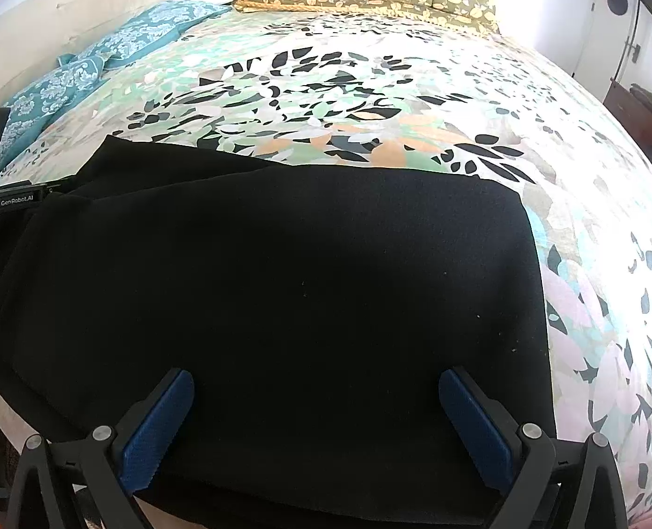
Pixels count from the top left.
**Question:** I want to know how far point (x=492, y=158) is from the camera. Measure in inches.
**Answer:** 8.4

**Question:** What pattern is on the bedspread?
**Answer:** Leaf print

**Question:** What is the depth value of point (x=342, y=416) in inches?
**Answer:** 3.7

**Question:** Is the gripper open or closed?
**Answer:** Open

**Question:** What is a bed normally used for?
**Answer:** Sleeping

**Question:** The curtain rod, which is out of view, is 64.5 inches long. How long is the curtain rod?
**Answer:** The curtain rod is 64.5 inches long.

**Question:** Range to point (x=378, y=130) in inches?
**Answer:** 9.2

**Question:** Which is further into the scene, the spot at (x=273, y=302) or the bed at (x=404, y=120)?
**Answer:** bed

